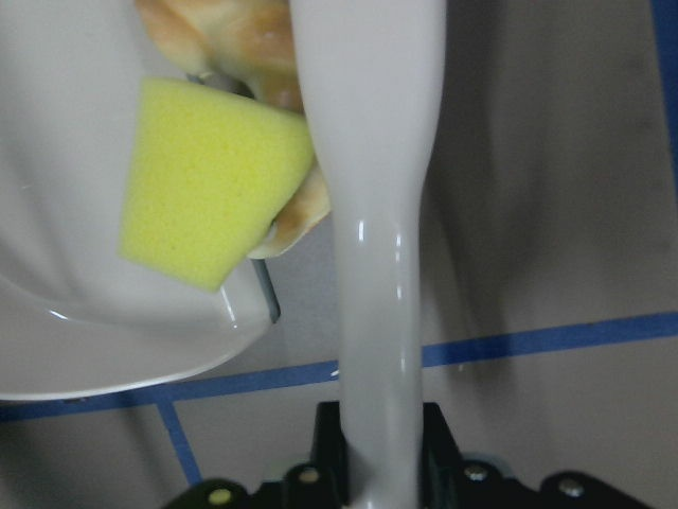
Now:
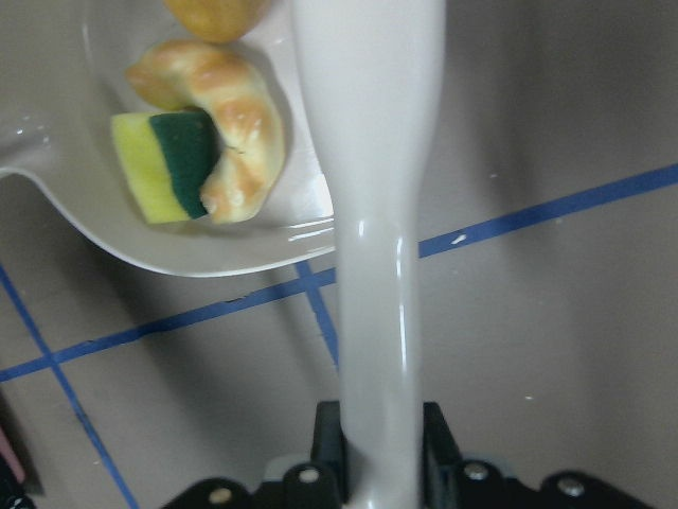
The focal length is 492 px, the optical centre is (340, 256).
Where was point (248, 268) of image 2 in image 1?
[64, 388]
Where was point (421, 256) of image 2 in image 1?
[292, 384]
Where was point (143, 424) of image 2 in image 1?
out of view
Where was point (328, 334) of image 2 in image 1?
[185, 457]
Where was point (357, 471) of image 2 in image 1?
moved
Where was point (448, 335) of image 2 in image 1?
hidden
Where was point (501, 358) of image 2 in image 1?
out of view
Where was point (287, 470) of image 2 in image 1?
on the gripper
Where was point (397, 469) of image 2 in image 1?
moved
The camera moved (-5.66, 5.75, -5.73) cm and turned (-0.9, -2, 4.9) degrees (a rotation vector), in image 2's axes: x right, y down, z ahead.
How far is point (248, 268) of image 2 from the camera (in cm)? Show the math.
Match in image 1: (64, 388)
Lens distortion: small
Without the rotation = (64, 388) rotated by (0.9, 2, -4.9) degrees = (99, 399)
Shift in x = 99 − 248 = -149 px
Pixels from centre = 99 − 340 = -241 px
Depth = (focal length × move right − pixels from centre × move ahead) ÷ shift = (492 × (-5.66) − (-241) × (-5.73)) ÷ (-149) = (-2784.72 − 1380.93) ÷ (-149) = -4165.65 ÷ (-149) = 28.0 cm
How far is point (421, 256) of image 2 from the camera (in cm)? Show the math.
Match in image 1: (292, 384)
Lens distortion: small
Without the rotation = (292, 384) rotated by (0.9, 2, -4.9) degrees = (320, 378)
Shift in y = 378 − 256 = 122 px
Pixels from centre = 378 − 256 = 122 px
Depth = (focal length × move down − pixels from centre × move ahead) ÷ shift = (492 × 5.75 − 122 × (-5.73)) ÷ 122 = (2829 − (-699.06)) ÷ 122 = 3528.06 ÷ 122 = 28.9 cm
